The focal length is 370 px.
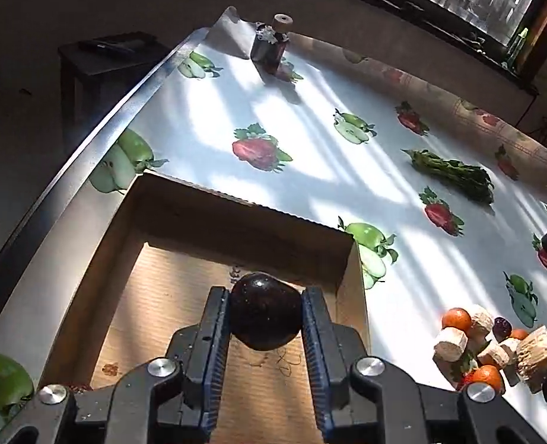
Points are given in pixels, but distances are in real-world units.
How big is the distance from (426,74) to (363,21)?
0.32 m

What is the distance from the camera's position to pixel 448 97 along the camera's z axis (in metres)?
0.66

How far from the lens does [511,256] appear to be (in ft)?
1.55

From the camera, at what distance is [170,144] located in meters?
0.39

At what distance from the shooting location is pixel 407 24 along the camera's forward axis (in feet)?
3.65

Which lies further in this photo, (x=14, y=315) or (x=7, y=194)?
(x=7, y=194)

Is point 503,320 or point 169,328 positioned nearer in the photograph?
point 169,328

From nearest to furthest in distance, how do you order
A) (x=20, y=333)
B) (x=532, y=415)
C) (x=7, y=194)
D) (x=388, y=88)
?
1. (x=20, y=333)
2. (x=532, y=415)
3. (x=388, y=88)
4. (x=7, y=194)

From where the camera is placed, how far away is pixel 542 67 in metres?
1.12

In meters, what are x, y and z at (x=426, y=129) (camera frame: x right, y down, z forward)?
(0.303, -0.179, 0.658)

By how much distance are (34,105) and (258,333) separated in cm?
182.2

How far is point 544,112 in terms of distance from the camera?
1257 millimetres

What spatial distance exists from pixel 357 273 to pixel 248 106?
0.995ft

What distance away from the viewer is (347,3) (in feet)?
3.58

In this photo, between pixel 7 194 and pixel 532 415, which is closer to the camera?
pixel 532 415

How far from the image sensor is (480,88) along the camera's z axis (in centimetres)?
123.4

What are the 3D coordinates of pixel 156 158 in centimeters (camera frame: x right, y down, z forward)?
(-12.3, -6.6, 36.5)

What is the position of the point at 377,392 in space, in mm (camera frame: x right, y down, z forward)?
(23, 38, 72)

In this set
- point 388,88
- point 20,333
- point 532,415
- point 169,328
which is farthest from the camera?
point 388,88

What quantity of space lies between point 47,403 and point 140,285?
0.21 meters

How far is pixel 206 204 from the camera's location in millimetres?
312

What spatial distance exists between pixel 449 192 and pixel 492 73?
1043 mm

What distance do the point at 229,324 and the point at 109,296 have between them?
178 mm
